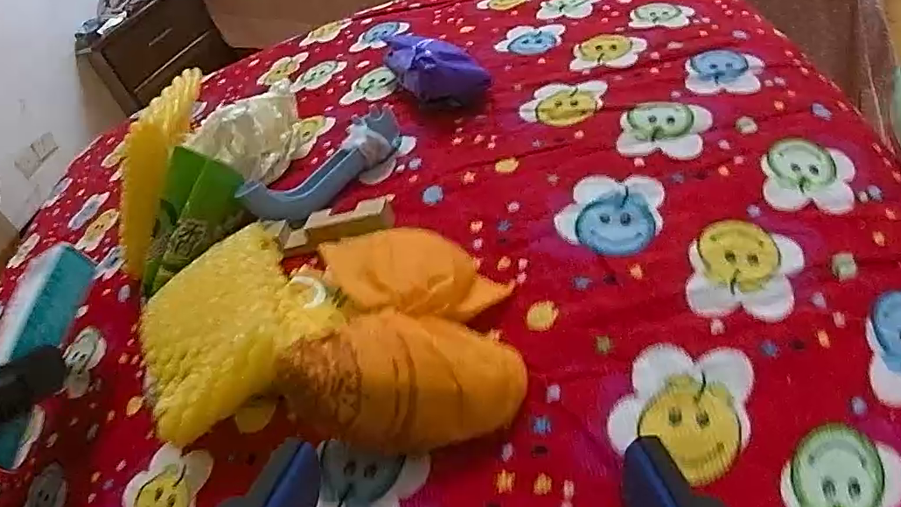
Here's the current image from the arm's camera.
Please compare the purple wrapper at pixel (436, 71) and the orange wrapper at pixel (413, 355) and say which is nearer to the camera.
the orange wrapper
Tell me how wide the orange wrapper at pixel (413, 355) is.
3.4 cm
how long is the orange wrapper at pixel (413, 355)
6.2 cm
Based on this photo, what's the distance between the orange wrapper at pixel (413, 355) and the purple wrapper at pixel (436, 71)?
14.6 cm
